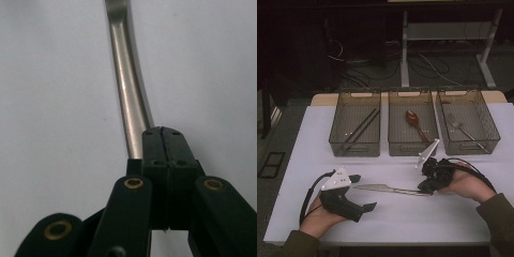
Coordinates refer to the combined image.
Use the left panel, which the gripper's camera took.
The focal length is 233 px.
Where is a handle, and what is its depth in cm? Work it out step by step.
Location: (128, 80)
Endpoints: (117, 80), (140, 76)
Span in the image = sqrt((140 - 117)**2 + (80 - 76)**2) = 23 px
Physical span ~ 1.2 cm
Depth = focal length * physical span / span in the image = 233 * 1.2 / 23 = 12.2 cm
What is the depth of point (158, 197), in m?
0.076
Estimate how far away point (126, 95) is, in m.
0.119
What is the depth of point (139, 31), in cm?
12.5
